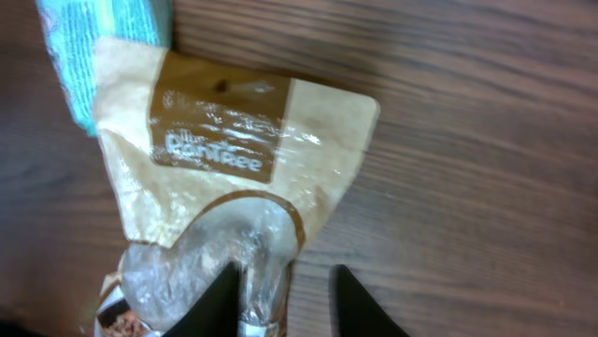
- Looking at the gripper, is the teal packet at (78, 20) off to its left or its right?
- Left.
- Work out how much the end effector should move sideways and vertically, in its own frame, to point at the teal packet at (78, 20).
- Left: 11.8cm, up: 7.6cm.
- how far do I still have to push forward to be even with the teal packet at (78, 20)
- 10.6cm.
